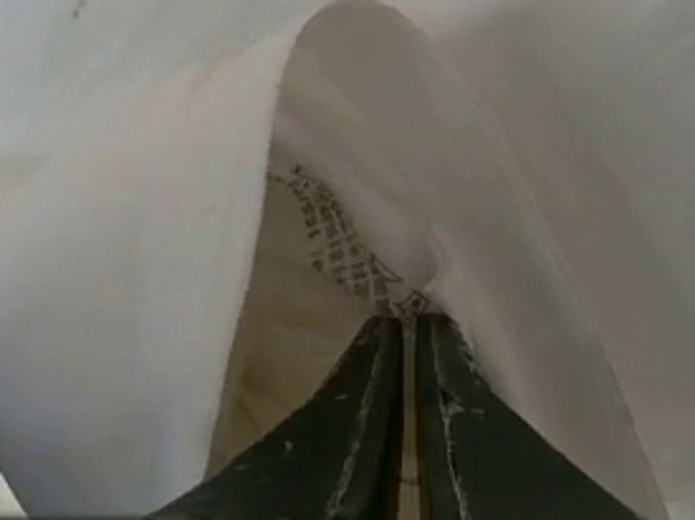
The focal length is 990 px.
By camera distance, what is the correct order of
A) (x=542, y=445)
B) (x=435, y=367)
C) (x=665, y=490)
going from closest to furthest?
1. (x=542, y=445)
2. (x=435, y=367)
3. (x=665, y=490)

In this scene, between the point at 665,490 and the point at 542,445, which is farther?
the point at 665,490

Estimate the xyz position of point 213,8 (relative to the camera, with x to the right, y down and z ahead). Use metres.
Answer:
(-0.022, -0.042, 0.166)

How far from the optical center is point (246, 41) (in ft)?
0.541

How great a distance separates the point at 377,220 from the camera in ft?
0.477

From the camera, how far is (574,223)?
0.468 ft

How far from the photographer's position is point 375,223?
5.73 inches

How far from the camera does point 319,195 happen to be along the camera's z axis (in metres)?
0.154

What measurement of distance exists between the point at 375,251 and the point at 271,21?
0.042 meters

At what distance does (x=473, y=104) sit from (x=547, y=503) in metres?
0.074

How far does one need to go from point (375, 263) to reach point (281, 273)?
0.77 inches

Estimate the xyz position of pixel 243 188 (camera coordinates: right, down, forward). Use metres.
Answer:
(-0.016, -0.012, 0.160)

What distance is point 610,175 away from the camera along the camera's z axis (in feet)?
0.447

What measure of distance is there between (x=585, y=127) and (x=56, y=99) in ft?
0.366

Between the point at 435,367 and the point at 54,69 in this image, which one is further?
the point at 54,69

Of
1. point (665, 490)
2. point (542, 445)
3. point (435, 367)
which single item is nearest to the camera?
point (542, 445)

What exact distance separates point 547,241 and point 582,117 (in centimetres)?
1.9

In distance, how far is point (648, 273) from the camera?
0.456ft

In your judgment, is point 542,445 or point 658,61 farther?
point 658,61

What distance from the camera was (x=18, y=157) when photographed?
0.212 m

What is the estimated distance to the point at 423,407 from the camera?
10.7 centimetres

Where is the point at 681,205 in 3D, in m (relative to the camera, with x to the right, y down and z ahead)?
(0.045, -0.007, 0.132)

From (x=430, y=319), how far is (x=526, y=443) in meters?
0.044
